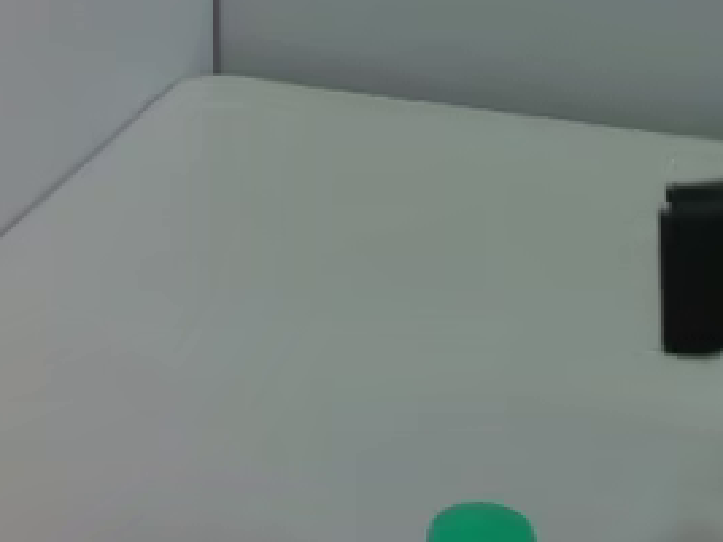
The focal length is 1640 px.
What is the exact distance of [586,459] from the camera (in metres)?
0.548

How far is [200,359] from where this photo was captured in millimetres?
594

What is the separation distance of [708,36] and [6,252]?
0.354m

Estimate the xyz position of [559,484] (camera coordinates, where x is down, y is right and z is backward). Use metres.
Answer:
(0.070, 0.065, -0.536)

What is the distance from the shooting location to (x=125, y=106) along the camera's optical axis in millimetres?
769

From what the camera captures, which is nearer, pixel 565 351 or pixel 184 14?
pixel 565 351

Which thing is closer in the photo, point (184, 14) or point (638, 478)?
point (638, 478)

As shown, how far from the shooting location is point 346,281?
0.652 m

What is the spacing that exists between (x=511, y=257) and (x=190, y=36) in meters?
0.236

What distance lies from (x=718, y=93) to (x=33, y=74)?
336mm

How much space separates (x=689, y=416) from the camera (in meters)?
0.576

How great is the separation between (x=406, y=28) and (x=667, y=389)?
30.5 cm

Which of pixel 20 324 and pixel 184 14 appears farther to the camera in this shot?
pixel 184 14

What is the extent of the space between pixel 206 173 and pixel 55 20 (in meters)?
0.096

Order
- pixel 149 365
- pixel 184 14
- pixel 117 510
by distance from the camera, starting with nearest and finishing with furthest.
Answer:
pixel 117 510, pixel 149 365, pixel 184 14

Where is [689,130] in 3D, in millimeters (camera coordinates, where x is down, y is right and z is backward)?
(-71, 165, -818)

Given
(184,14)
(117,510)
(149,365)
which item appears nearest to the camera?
(117,510)

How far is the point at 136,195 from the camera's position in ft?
2.331

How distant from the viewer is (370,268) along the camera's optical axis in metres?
0.662

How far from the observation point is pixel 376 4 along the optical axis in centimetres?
82.9

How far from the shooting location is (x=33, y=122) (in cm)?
68.3

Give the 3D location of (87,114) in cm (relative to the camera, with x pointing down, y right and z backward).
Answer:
(-6.9, -11.9, -73.1)

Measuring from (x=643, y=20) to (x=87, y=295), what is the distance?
1.061ft
